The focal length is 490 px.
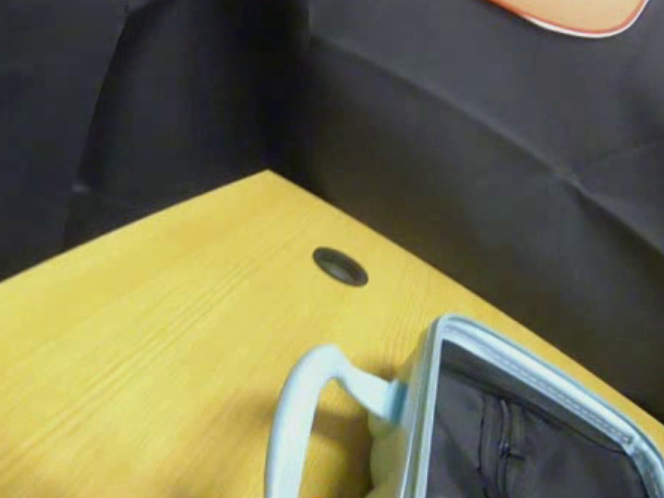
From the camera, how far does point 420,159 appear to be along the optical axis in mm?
513

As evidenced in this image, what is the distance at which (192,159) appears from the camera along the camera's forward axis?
1.843ft

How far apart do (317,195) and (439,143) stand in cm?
15.5

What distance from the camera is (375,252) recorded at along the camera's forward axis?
1.602ft

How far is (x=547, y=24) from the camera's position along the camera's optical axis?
17.14 inches

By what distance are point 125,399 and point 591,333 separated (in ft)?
1.70

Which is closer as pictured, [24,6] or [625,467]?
[625,467]

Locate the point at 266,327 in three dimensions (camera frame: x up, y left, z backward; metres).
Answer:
(-0.054, 0.040, -0.288)

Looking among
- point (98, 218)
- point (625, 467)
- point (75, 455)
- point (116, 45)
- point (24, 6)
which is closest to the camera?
point (75, 455)

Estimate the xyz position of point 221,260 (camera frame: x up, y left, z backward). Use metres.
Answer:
(-0.008, 0.077, -0.330)

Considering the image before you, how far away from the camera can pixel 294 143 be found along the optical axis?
543 mm

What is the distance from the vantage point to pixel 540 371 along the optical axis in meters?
0.28

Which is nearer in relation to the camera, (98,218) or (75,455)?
(75,455)

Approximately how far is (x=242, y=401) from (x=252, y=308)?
0.09 metres

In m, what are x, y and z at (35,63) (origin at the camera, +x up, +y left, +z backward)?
(0.236, 0.300, -0.401)

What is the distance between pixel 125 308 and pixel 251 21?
0.43 metres

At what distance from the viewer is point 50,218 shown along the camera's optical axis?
1.666ft

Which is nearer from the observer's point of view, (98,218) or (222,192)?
(222,192)

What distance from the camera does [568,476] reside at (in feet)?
0.78

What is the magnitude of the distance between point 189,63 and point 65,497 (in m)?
0.53

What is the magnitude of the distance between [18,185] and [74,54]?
0.581ft

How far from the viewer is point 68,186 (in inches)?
20.10

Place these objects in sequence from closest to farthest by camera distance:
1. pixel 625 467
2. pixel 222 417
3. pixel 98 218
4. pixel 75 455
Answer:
pixel 75 455 < pixel 222 417 < pixel 625 467 < pixel 98 218
